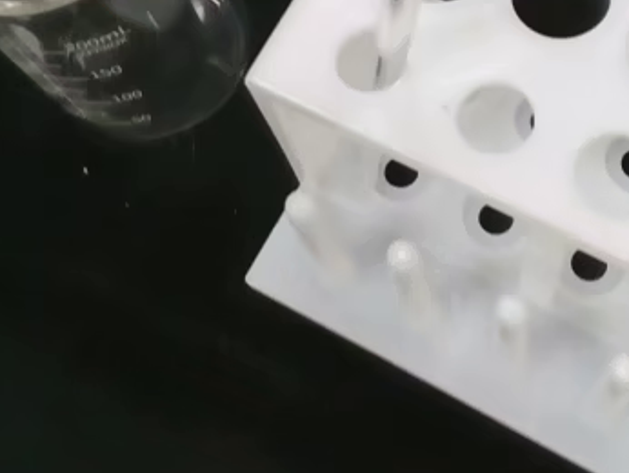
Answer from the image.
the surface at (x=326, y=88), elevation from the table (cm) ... 8.6
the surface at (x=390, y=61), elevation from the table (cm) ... 8.8
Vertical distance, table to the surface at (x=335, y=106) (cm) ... 8.5
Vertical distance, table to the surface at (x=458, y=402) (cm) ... 0.0
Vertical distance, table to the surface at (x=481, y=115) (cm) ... 7.6
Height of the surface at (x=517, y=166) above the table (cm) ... 8.5
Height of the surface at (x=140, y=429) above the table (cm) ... 0.0
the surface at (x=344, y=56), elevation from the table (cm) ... 8.4
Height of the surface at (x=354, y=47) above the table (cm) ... 8.4
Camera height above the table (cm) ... 30.8
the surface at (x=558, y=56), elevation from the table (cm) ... 8.5
